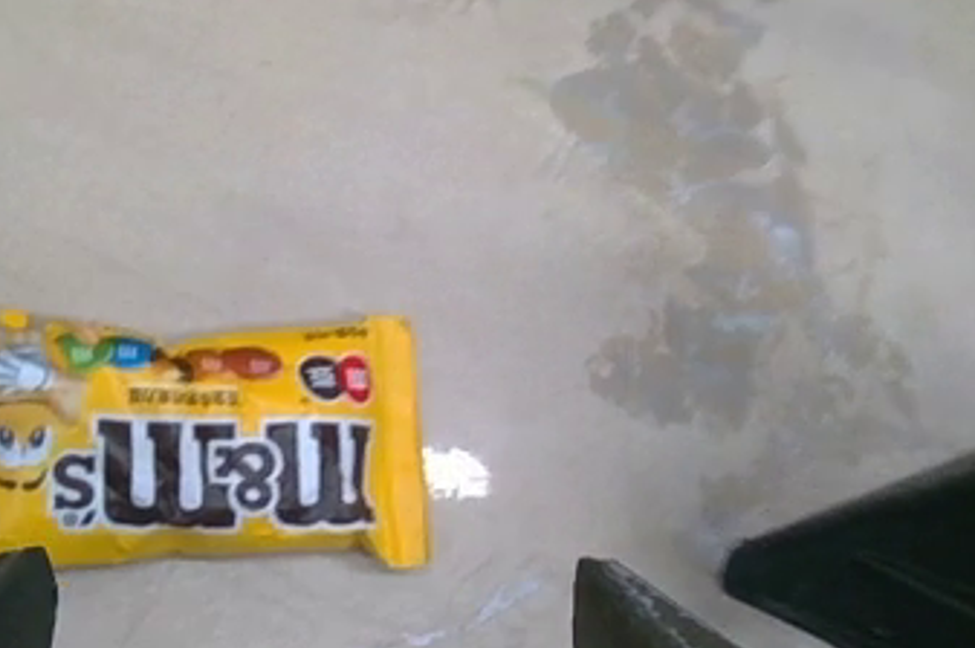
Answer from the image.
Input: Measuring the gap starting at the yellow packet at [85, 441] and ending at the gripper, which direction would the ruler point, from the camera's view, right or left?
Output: Right.
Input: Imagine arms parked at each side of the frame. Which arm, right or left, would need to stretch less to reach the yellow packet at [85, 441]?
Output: Left.
